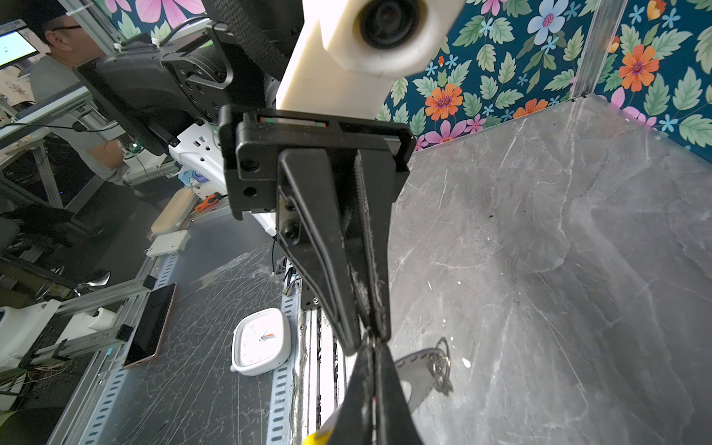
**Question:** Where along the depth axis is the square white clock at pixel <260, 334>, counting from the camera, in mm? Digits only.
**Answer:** 442

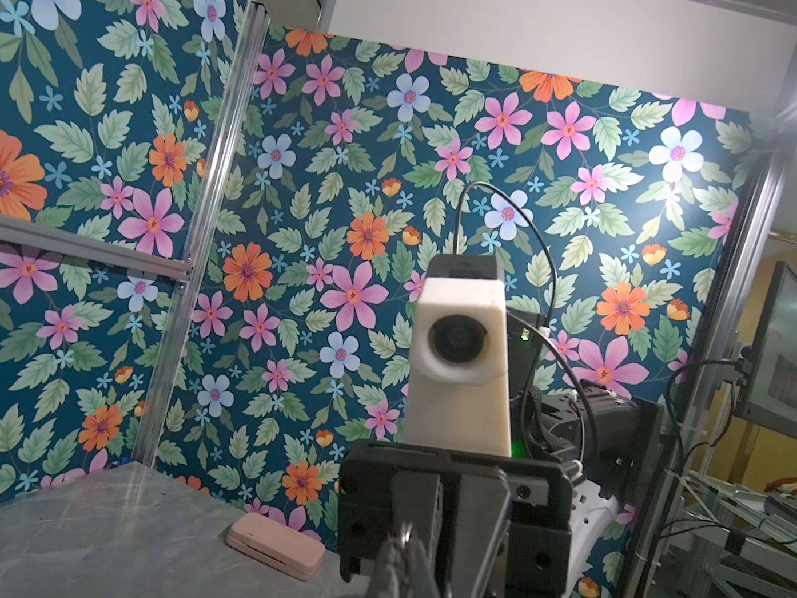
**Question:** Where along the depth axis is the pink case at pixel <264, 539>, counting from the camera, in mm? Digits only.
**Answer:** 659

